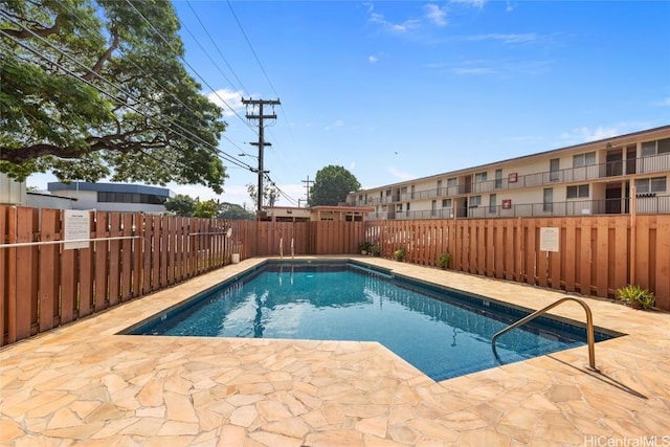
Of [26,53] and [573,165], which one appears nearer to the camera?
[26,53]

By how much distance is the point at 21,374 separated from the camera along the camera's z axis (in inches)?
122

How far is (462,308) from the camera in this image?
278 inches

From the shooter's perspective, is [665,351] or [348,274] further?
[348,274]

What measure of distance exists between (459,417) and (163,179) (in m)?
19.9

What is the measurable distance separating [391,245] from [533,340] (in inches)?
413

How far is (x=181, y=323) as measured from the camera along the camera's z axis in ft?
19.0

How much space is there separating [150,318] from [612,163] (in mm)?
26138

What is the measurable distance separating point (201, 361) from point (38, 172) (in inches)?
715

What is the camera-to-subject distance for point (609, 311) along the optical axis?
18.7 feet

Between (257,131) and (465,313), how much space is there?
1896cm

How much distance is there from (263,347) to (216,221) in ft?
26.7

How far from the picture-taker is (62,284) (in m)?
4.52

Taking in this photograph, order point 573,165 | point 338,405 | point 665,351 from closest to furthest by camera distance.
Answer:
1. point 338,405
2. point 665,351
3. point 573,165

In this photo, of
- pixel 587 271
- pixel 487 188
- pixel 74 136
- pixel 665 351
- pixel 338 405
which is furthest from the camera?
pixel 487 188

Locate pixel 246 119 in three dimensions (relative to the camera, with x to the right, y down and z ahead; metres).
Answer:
(-6.36, -7.45, 21.58)

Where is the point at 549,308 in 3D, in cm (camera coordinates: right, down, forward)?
(233, 92, 327)

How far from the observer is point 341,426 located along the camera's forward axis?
234cm

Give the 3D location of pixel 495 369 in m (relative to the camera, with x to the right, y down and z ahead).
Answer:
(1.87, 1.69, 3.49)

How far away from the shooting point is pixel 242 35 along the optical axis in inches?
407

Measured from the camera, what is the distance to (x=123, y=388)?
2.87 meters

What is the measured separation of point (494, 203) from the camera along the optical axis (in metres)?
27.2
